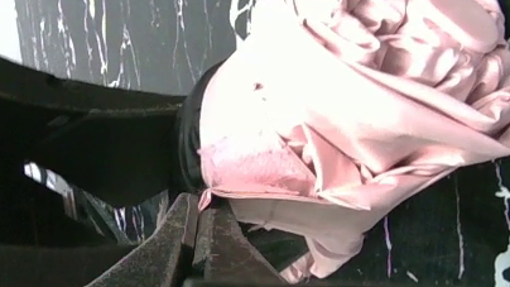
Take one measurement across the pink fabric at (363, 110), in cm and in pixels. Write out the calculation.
Real size ≈ 6.2 cm
Endpoints: (255, 7), (436, 179)
Apparent size = √((436 − 255)² + (179 − 7)²) = 250 px
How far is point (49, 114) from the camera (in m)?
0.17
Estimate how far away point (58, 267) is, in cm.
13.5
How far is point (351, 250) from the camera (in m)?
0.18
